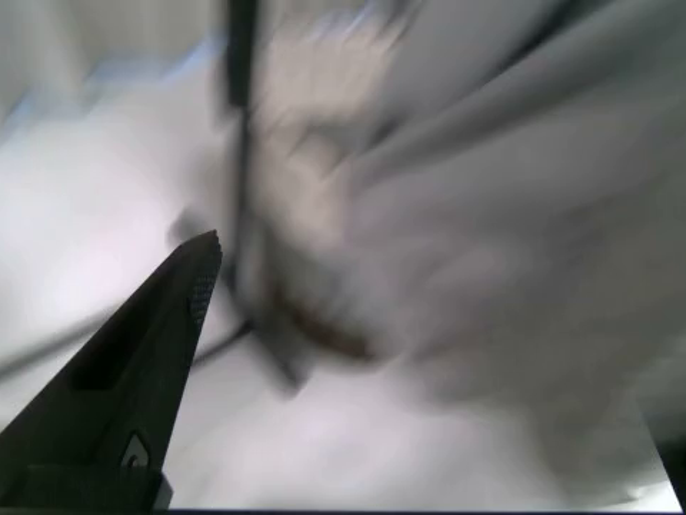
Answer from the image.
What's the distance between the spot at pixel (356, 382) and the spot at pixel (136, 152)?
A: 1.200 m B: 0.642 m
B
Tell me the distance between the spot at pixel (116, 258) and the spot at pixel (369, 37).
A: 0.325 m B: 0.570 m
B
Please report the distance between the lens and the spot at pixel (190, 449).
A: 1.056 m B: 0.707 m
B
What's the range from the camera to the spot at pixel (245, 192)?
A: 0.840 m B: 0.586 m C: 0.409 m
B
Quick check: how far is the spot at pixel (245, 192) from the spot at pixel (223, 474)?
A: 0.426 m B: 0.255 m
A
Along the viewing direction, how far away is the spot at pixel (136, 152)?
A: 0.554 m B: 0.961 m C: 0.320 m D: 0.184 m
B
